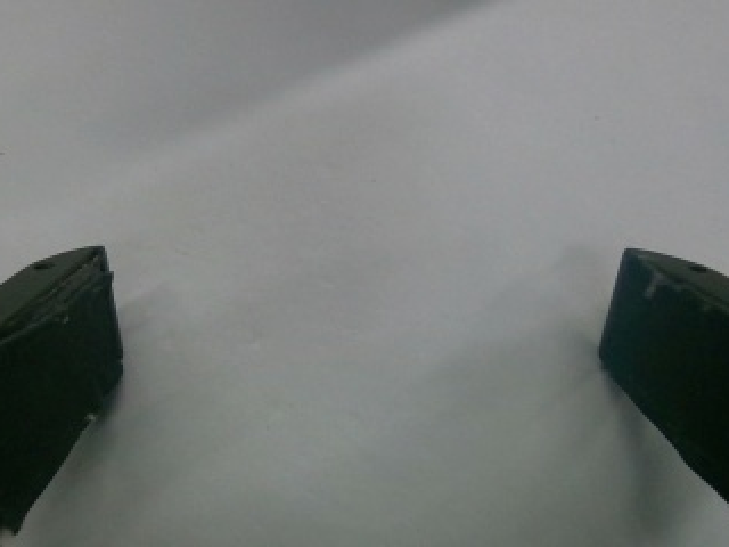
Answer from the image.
(1) Quick one: the surface at (x=557, y=267) or the surface at (x=110, y=436), which is farther out from the camera?
Solution: The surface at (x=557, y=267).
(2) What's the length of the vector from the surface at (x=340, y=292) to the surface at (x=238, y=74) in cm?
Solution: 6.4 centimeters.
(3) How far back from the lens is the surface at (x=418, y=126) in cm?
Solution: 11.8 centimeters.
